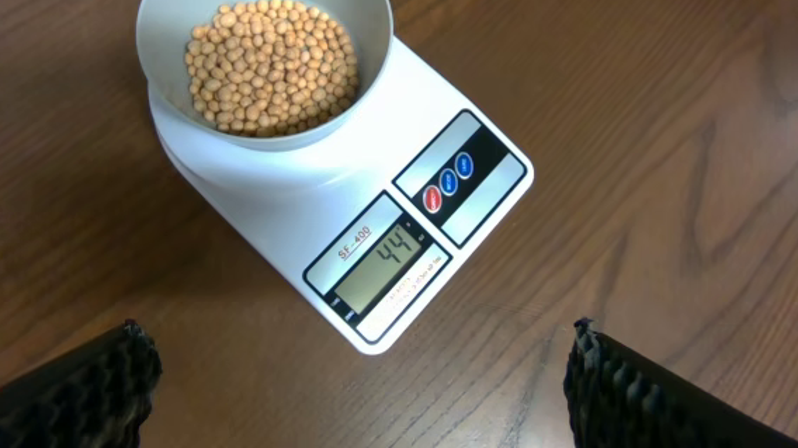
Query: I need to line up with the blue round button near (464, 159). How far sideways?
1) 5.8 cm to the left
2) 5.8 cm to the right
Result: 2)
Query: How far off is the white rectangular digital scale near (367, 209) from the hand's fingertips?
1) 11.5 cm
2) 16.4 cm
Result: 2)
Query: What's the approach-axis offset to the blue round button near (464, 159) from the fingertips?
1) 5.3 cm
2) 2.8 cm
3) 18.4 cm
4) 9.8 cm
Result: 3)
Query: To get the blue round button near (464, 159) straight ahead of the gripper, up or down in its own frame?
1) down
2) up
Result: 1)
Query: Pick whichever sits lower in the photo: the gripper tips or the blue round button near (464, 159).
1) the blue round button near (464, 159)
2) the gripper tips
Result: 2)
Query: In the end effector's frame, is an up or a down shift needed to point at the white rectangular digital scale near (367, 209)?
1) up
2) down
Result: 2)
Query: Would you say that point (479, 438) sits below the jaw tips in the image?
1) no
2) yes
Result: 2)
